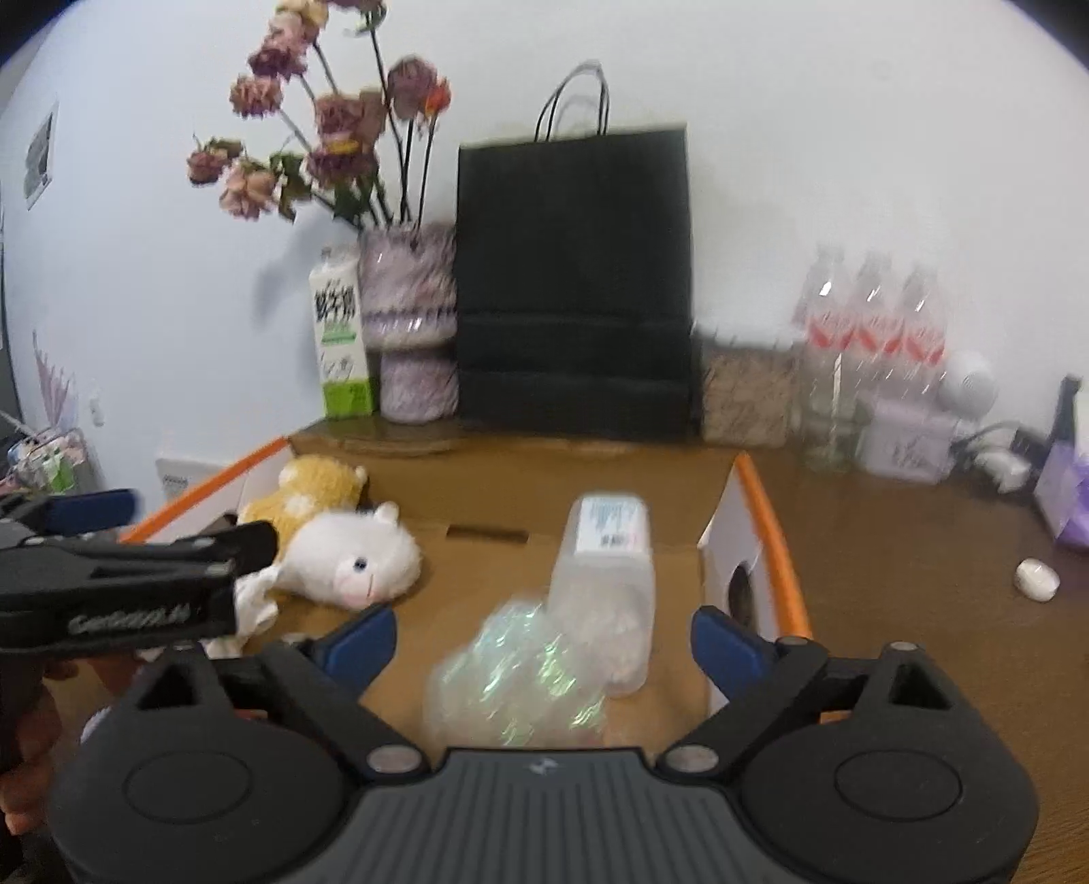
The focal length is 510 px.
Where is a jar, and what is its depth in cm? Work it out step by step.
Position in the image: (606, 572)
Endpoints: (548, 590), (656, 597)
Span in pixels = sqrt((656 - 548)**2 + (597 - 590)**2) = 108 px
Real span ~ 4.5 cm
Depth = focal length * real span / span in pixels = 510 * 4.5 / 108 = 21.2 cm
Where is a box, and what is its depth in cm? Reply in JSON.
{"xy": [773, 538], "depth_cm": 20.5}
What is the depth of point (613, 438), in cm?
53.5
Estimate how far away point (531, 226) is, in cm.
47.6
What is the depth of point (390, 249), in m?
0.511
